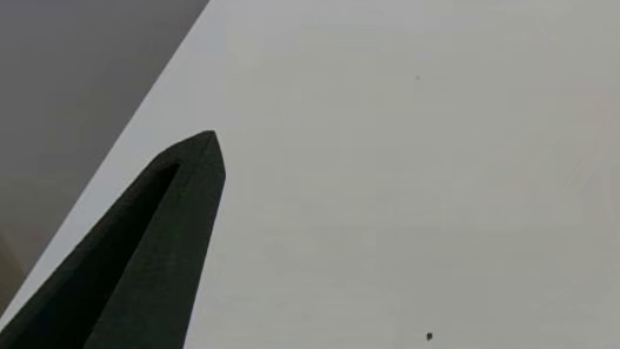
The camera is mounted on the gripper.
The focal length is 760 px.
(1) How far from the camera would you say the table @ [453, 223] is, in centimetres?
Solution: 42.1
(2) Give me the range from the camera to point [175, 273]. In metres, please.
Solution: 0.102
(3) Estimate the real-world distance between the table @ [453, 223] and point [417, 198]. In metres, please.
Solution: 0.031
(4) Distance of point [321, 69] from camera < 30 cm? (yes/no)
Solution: No
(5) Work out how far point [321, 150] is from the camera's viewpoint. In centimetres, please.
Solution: 49.1
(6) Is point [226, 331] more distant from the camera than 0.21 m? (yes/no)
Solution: Yes
